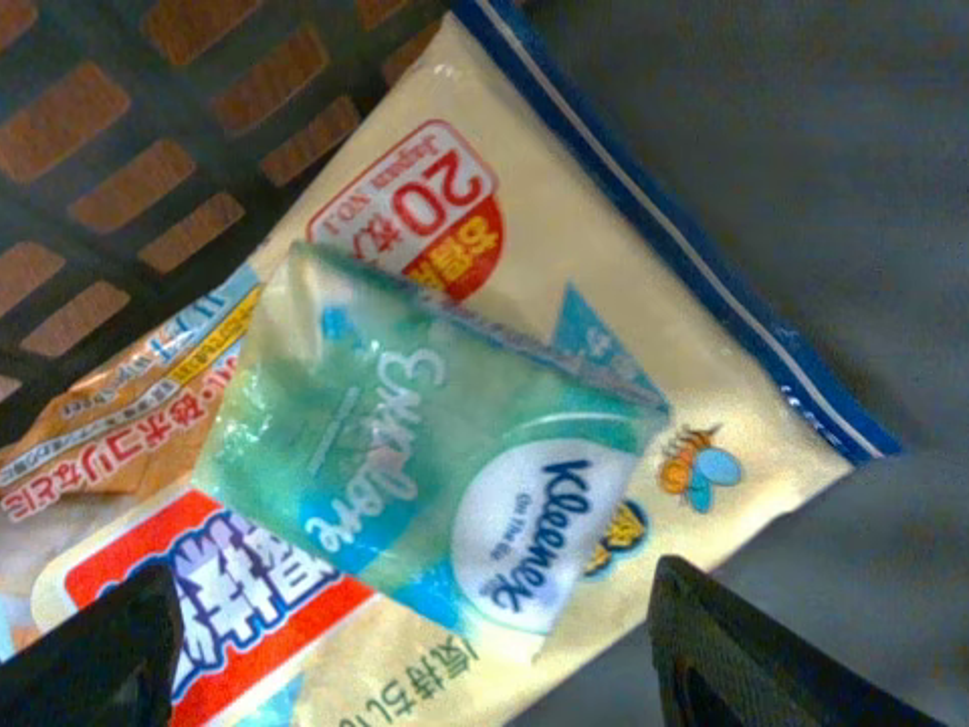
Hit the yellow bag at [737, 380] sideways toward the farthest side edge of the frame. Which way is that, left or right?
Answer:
left
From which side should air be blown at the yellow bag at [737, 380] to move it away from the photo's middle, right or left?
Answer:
left
